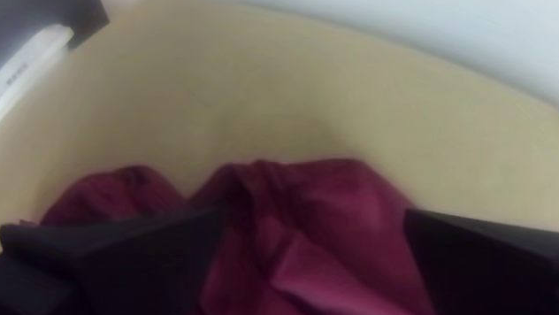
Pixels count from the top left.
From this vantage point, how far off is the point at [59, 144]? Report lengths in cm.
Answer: I'd say 24.4 centimetres.
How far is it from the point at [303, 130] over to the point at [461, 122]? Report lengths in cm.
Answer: It comes to 11.1 centimetres.
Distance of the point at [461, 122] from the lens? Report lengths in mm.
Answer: About 184 millimetres.
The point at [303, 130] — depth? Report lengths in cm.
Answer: Close to 20.2 centimetres.
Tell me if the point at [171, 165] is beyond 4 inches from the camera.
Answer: yes
